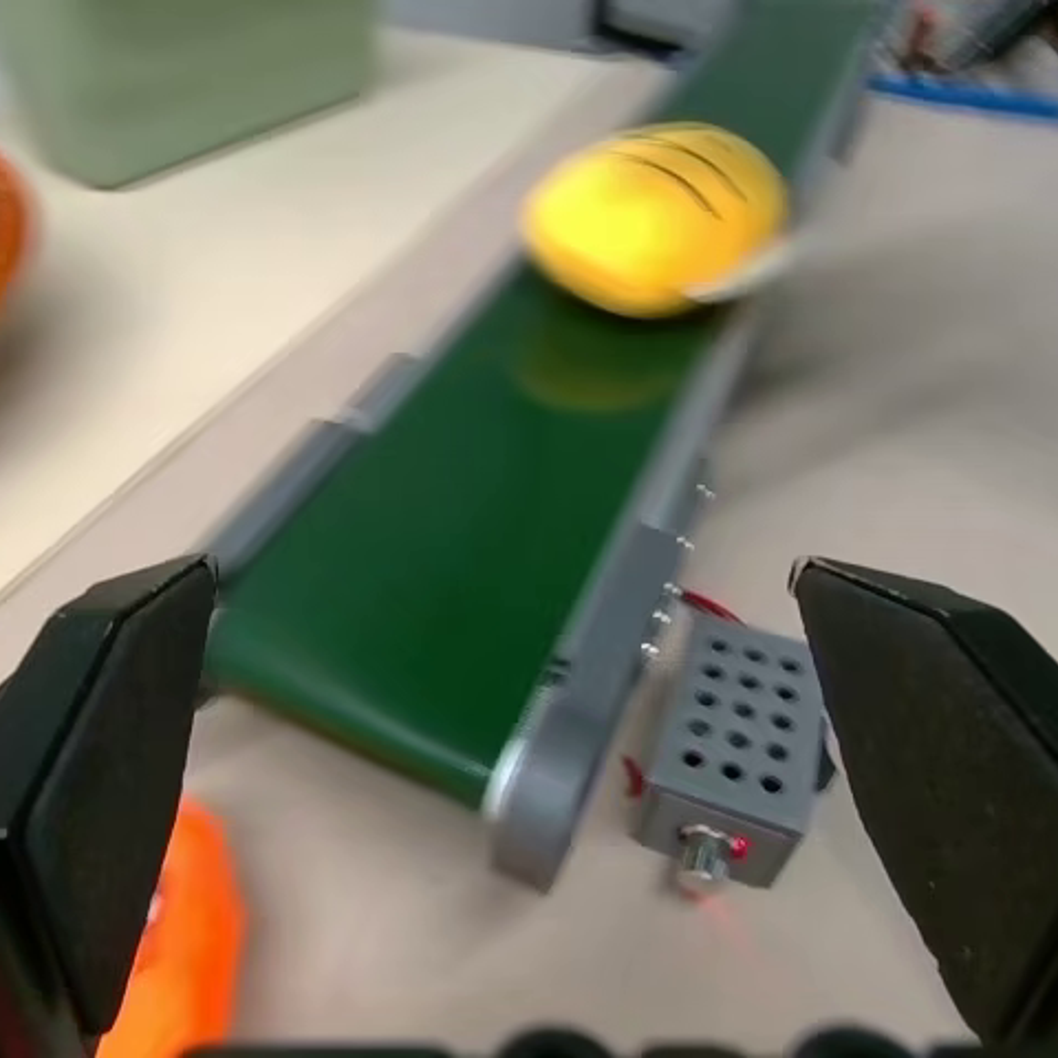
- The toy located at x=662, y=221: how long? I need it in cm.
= 9.4
